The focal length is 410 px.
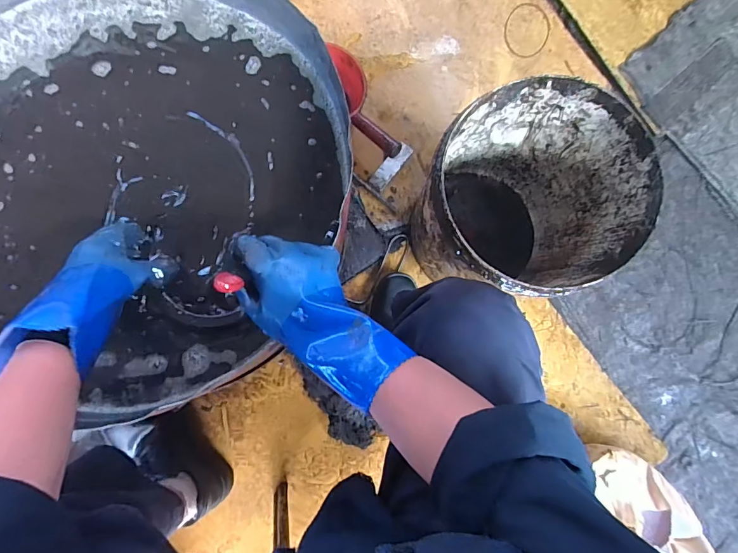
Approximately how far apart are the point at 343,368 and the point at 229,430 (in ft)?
1.590

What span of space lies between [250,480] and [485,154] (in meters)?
0.742

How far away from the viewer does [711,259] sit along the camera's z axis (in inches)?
31.47

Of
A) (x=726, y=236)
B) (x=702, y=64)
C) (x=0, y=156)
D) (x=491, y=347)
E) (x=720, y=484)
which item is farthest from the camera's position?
(x=702, y=64)

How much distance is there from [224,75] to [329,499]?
0.535 m

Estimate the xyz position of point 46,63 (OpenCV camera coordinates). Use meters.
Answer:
(-0.398, -0.263, 0.507)

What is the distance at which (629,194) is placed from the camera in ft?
1.964

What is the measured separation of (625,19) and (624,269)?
558 mm

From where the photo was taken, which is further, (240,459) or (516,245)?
(516,245)

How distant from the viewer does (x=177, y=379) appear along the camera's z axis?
483 millimetres

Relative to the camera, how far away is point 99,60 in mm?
512

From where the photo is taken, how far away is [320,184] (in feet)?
1.732

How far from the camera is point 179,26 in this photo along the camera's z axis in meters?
0.534

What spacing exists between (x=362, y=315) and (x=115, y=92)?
0.426 m

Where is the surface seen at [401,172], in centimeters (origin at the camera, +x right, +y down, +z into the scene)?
(6.6, -21.3, 84.7)

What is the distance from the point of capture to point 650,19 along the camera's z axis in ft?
2.963

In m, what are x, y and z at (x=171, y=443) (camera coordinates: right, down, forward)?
(-0.328, 0.276, 0.681)

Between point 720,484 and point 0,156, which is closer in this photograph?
point 0,156

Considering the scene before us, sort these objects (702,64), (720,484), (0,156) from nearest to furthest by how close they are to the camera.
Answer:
(0,156), (720,484), (702,64)

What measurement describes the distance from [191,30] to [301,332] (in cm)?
43.1

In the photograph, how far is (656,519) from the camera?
2.174ft

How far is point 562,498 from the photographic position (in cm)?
24.4

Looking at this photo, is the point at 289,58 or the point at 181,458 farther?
the point at 181,458
